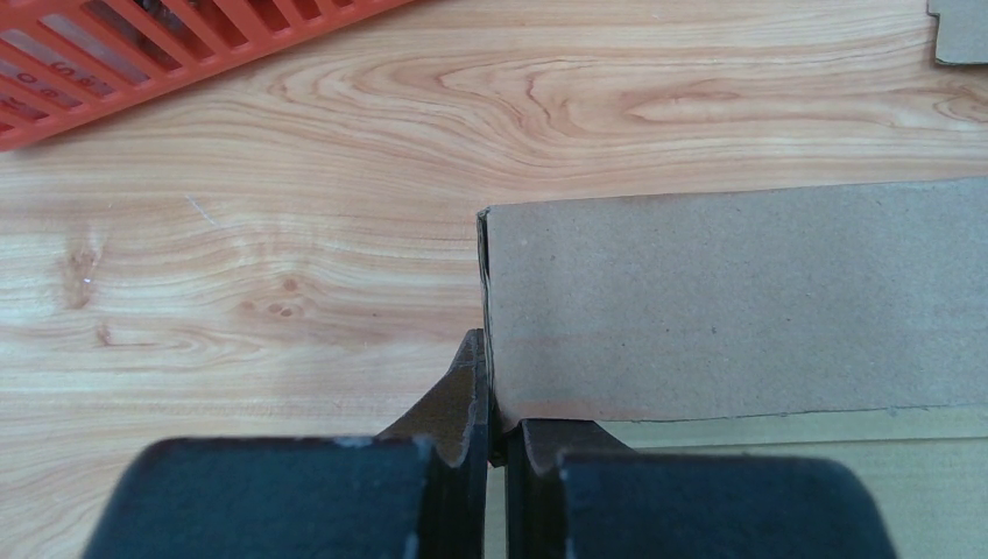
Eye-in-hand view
**Question:** Cropping away the half of the image without the part of the cardboard at (x=773, y=302), which half would be kept, left or right? Format: JSON
**Answer:** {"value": "right"}

**Question:** Would rotating the camera to the right push the red basket at (x=97, y=55) further from the centre of view? Format: JSON
**Answer:** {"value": "yes"}

